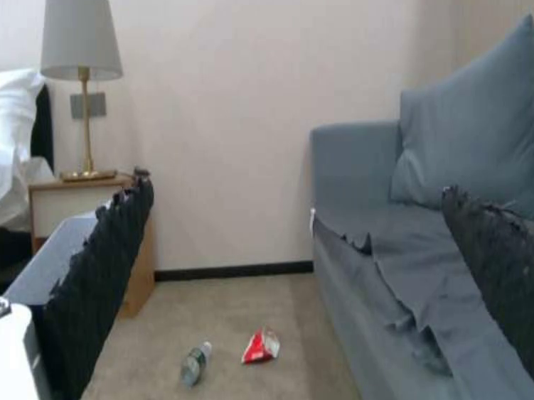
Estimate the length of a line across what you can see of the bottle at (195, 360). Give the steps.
Real span: about 14.8 cm
Edge pixels: (184, 384), (206, 341)
Span in the image = sqrt((206 - 184)^2 + (384 - 341)^2) = 48 px
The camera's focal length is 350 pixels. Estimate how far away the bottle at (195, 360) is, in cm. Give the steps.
Depth = focal length * real span / span in the image = 350 * 14.8 / 48 = 107.9 cm
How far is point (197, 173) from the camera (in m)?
1.818
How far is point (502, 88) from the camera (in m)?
1.127
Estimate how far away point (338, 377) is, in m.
1.023
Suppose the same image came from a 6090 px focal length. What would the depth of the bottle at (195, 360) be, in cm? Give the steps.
Depth = focal length * real span / span in the image = 6090 * 14.8 / 48 = 1877.8 cm
